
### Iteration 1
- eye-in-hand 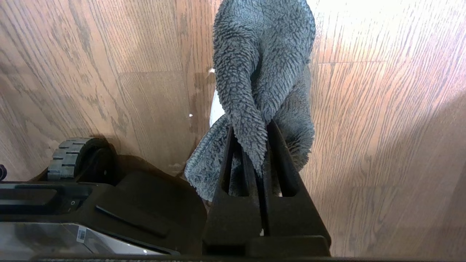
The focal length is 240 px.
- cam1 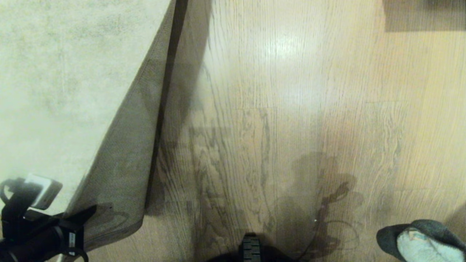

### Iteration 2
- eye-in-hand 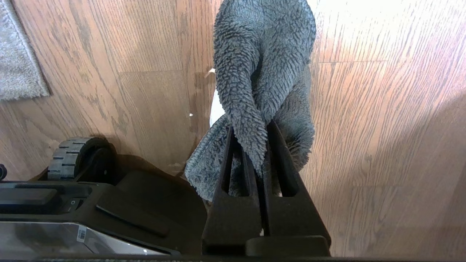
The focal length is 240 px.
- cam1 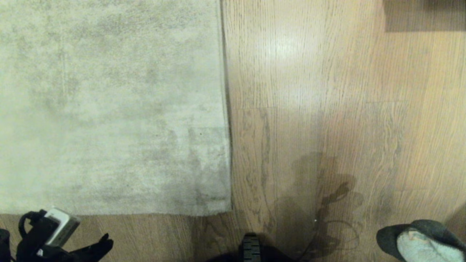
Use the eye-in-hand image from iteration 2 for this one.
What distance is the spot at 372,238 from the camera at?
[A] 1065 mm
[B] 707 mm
B
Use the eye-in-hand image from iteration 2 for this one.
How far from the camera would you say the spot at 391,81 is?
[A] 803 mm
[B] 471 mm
B
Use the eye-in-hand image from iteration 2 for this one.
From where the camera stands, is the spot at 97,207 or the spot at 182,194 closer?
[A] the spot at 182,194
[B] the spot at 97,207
B
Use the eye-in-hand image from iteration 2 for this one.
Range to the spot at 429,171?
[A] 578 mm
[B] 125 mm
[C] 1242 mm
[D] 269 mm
A
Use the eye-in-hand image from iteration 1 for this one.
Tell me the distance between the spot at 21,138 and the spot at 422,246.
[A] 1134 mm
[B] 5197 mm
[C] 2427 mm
A
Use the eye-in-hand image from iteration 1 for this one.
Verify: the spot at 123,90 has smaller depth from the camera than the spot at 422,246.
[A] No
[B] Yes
B
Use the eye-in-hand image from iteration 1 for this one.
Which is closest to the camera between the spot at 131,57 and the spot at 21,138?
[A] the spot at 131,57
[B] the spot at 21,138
A
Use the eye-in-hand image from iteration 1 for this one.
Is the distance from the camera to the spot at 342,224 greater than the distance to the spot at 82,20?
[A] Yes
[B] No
A
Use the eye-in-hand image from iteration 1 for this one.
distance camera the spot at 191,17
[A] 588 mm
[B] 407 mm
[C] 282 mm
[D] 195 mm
B
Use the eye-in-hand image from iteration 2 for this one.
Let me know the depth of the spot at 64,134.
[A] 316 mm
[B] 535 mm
B
